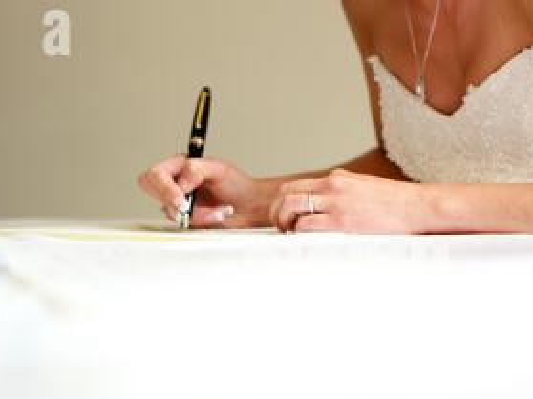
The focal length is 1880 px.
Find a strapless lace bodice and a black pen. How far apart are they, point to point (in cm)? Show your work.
Strapless lace bodice: pixel (501, 126), depth ≈ 175.1 cm
Black pen: pixel (195, 149), depth ≈ 177.7 cm
Difference across the image ≈ 28.8 cm
Depth difference = 177.7 − 175.1 = 2.6 cm
Total distance = √(difference across the image² + depth difference²) = √(28.8² + 2.6²) = 28.9 cm
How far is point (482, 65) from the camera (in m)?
1.75
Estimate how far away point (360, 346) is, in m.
1.07
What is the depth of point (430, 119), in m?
1.83
